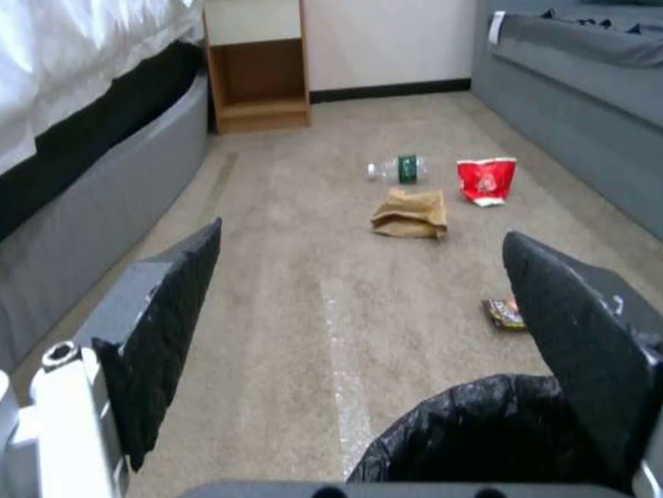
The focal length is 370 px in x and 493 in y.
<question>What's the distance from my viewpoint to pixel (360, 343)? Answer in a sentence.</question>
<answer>Pixel (360, 343) sits about 25.8 inches away.</answer>
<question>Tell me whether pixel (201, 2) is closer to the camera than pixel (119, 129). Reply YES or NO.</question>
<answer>NO.</answer>
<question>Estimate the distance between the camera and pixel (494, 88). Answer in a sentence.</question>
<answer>Its depth is about 61.6 inches.</answer>
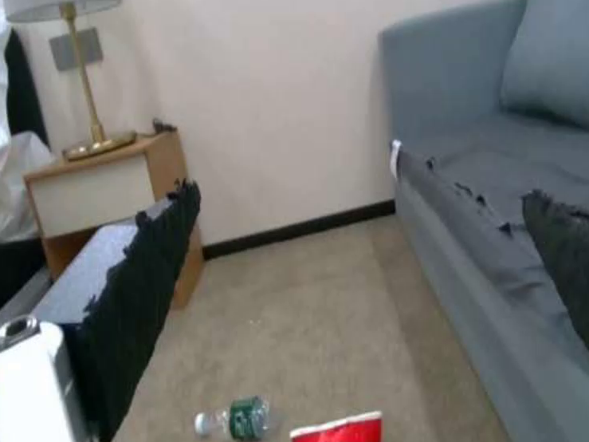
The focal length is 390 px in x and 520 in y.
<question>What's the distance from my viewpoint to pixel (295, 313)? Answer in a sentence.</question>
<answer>Pixel (295, 313) sits about 47.1 inches away.</answer>
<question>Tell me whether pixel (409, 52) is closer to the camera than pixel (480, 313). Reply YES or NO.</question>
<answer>NO.</answer>
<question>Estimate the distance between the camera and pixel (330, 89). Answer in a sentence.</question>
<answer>Its depth is about 59.7 inches.</answer>
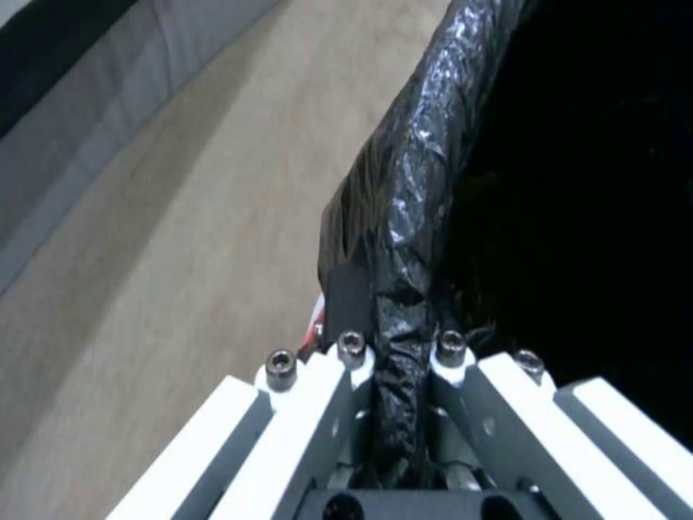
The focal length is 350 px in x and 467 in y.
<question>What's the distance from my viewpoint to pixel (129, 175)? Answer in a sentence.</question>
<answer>Pixel (129, 175) sits about 23.0 inches away.</answer>
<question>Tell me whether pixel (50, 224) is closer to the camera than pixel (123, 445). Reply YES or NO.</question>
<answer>NO.</answer>
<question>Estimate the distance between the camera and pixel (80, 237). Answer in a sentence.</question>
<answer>Its depth is about 20.8 inches.</answer>
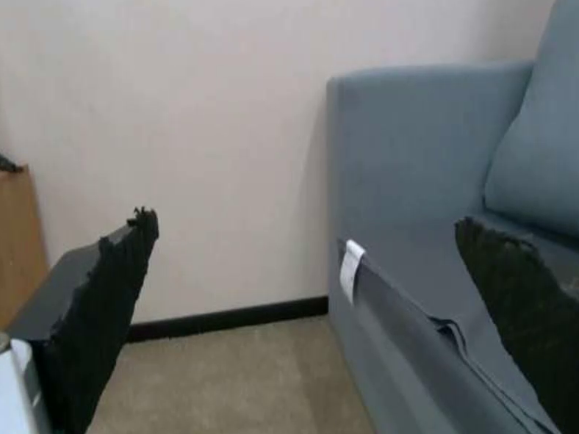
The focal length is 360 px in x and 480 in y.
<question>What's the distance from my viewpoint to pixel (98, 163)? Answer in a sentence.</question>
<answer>Pixel (98, 163) sits about 38.2 inches away.</answer>
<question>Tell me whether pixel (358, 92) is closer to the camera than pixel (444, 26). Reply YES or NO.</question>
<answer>YES.</answer>
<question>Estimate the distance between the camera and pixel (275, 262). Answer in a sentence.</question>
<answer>Its depth is about 44.3 inches.</answer>
